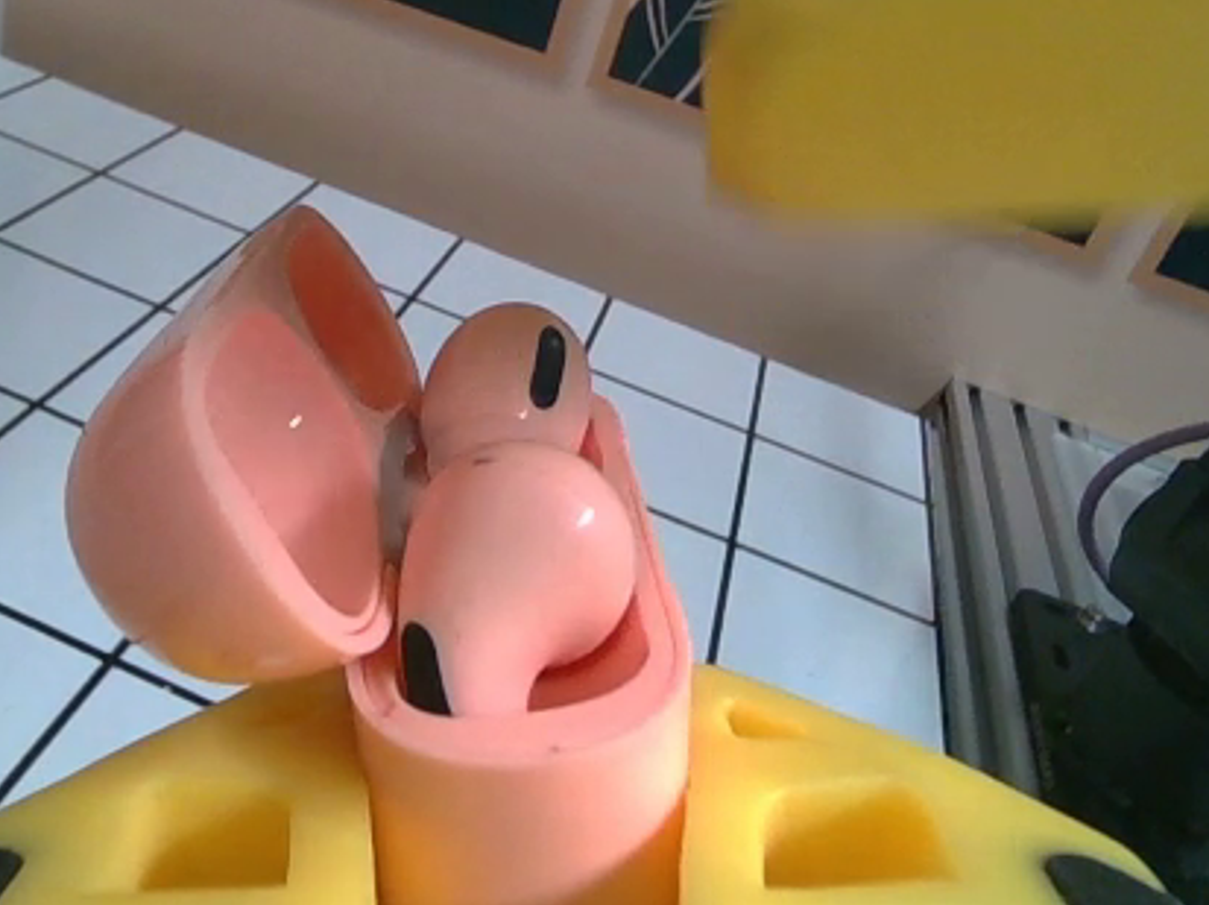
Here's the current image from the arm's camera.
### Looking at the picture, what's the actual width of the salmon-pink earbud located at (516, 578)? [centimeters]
1.5 cm

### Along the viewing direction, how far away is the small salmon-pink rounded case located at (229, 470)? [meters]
0.063 m

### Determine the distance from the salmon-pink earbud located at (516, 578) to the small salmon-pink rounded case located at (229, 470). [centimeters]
1.8 cm

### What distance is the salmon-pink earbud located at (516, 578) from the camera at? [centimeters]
6.9 cm

